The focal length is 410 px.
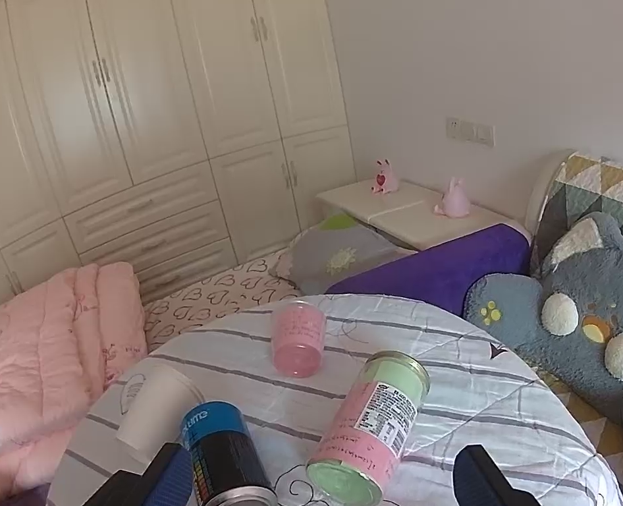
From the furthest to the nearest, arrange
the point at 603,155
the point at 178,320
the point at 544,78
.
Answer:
the point at 178,320
the point at 544,78
the point at 603,155

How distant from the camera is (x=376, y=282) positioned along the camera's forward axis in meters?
0.902

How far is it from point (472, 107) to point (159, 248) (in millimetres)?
1614

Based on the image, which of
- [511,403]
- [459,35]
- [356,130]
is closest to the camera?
[511,403]

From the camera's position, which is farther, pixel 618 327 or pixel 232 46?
pixel 232 46

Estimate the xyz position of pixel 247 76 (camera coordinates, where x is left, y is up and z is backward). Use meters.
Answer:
(0.326, 0.928, -1.958)

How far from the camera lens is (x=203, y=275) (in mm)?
2183

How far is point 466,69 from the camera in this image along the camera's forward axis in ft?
4.327

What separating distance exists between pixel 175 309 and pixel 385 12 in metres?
1.586

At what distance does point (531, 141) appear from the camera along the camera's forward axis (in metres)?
1.167

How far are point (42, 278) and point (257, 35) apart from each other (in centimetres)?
165.7

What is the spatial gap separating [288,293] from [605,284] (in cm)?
107.8

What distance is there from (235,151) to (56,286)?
1110mm

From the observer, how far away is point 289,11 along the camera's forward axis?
1.907m

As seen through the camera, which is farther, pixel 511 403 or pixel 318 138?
pixel 318 138

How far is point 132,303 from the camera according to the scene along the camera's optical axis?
51.30 inches

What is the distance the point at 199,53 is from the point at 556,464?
211.1cm

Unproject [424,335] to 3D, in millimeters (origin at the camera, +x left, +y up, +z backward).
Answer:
(-138, -97, -475)

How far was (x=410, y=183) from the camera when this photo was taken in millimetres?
1883

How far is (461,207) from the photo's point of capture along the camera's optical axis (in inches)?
55.26

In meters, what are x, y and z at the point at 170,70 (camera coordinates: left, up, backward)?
(0.685, 0.942, -1.801)

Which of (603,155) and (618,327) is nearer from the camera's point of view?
(618,327)

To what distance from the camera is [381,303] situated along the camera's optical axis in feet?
1.830
